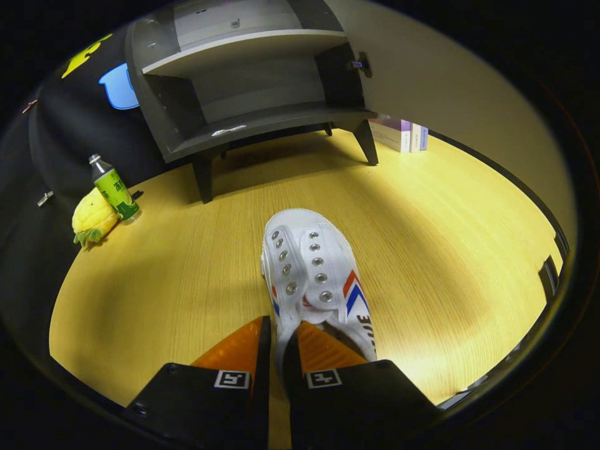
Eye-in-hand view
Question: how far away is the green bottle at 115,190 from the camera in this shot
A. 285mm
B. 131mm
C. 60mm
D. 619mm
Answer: A. 285mm

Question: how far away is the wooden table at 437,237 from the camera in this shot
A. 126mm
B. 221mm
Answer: B. 221mm

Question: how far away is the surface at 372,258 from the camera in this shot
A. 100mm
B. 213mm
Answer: B. 213mm

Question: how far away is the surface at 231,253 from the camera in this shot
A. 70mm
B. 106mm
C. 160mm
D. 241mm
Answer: D. 241mm

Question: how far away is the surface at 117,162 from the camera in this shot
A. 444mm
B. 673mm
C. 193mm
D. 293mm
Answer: A. 444mm

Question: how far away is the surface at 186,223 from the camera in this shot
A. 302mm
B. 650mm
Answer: A. 302mm

